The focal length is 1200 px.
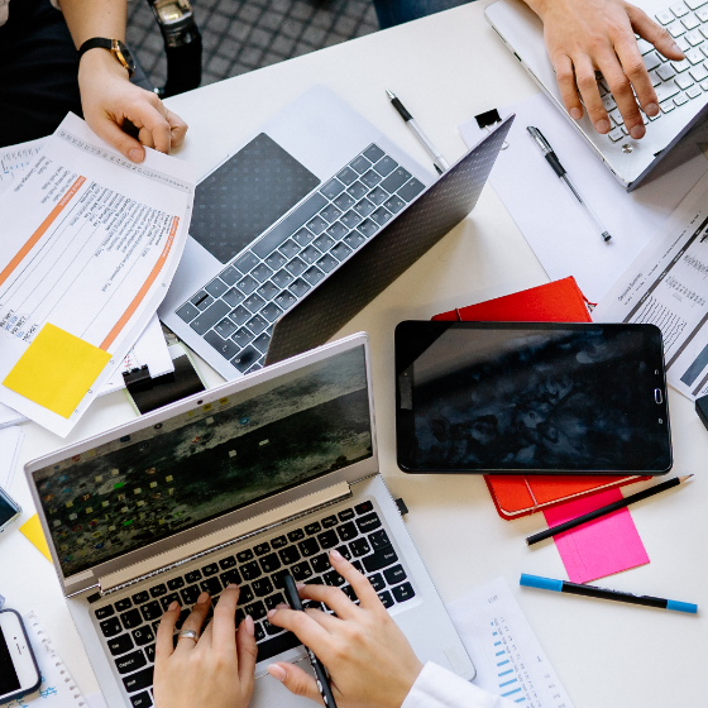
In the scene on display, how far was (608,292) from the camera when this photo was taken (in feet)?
4.55

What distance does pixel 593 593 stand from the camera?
1245 millimetres

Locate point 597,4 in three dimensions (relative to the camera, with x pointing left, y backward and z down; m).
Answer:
(-0.30, -1.45, -0.43)

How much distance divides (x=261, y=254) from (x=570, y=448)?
1.32ft

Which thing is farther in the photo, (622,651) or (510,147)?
(510,147)

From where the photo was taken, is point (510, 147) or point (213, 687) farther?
point (510, 147)

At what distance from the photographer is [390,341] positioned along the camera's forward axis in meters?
1.35

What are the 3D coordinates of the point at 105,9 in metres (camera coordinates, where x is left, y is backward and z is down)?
(0.33, -1.54, -0.45)

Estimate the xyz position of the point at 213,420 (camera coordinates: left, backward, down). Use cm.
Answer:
(13, -109, 6)

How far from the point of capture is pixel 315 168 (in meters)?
1.42

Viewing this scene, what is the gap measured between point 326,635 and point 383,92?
67cm

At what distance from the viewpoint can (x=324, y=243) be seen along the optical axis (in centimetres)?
137

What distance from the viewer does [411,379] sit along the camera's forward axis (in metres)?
1.31

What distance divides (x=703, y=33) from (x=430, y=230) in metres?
0.46

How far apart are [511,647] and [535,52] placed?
73 cm

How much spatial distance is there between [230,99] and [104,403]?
42 centimetres

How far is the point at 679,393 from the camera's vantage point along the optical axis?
52.9 inches

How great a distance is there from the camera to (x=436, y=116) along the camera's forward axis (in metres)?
1.47

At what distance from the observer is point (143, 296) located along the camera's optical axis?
1325 mm

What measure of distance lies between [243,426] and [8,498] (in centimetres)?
30
